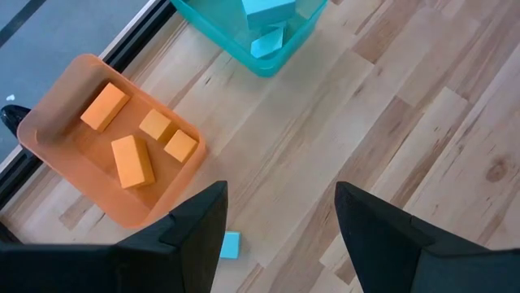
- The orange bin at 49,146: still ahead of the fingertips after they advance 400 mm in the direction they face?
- nope
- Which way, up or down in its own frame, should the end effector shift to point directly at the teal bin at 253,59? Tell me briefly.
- Move up.
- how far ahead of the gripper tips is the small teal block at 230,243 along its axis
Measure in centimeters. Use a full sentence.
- Ignoring sideways offset, the small teal block at 230,243 is ahead of the fingertips along the gripper's axis by 16 cm.
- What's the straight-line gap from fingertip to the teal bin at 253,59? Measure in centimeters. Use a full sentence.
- Distance from the claw tips to the teal bin at 253,59 is estimated at 23 cm.
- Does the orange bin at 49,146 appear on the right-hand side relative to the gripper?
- nope
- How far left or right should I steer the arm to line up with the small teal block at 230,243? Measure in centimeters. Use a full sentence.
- With respect to the gripper tips, the lateral displacement of the small teal block at 230,243 is 5 cm to the left.
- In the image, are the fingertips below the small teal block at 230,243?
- Nope.
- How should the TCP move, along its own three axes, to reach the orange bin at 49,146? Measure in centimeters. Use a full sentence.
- It's 28 cm to the left, 5 cm down and 21 cm forward.
